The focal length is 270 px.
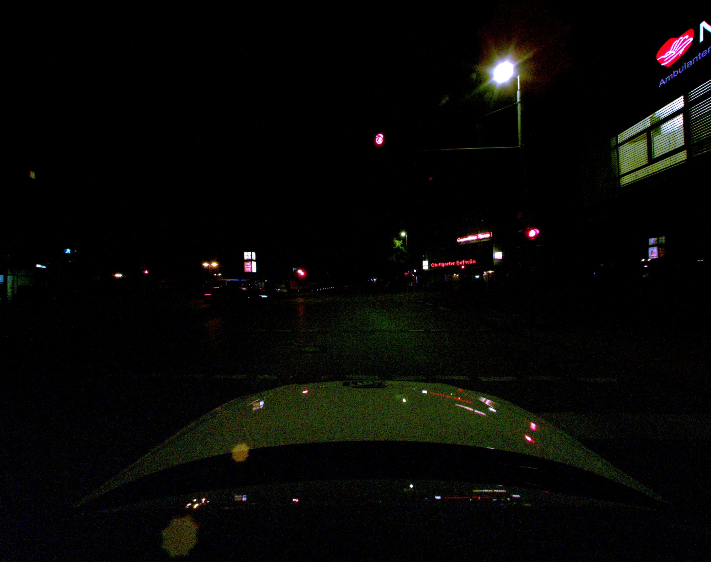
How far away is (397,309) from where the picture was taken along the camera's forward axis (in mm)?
14767

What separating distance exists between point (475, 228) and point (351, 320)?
2990 centimetres

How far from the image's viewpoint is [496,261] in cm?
3298

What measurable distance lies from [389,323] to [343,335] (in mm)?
2339

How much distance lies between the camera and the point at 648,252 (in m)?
13.5

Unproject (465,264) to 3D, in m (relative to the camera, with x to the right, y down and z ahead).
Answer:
(12.02, -1.70, 30.54)

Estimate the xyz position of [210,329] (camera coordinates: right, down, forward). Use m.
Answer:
(-5.18, 1.69, 9.19)

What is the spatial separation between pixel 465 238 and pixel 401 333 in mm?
31501

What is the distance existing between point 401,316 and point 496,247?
26760 mm

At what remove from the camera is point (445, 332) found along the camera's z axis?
779cm

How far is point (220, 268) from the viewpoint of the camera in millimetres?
29972

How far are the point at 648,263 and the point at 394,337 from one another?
15.2 m

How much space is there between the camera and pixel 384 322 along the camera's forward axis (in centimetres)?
978

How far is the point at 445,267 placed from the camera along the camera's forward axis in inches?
1501

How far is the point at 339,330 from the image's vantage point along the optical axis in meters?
8.45

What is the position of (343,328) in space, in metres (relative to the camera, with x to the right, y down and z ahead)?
(-0.57, 1.57, 8.68)

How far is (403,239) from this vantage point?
40149 mm
